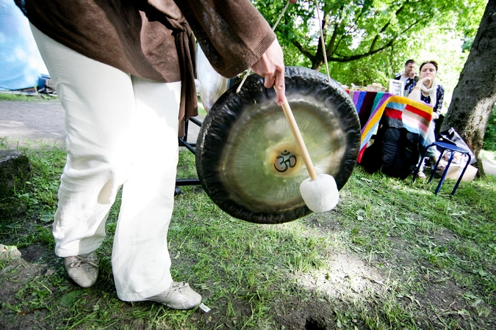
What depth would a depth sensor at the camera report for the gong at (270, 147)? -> 120.8 cm from the camera.
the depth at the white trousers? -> Roughly 100.4 cm.
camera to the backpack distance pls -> That's 290.6 cm.
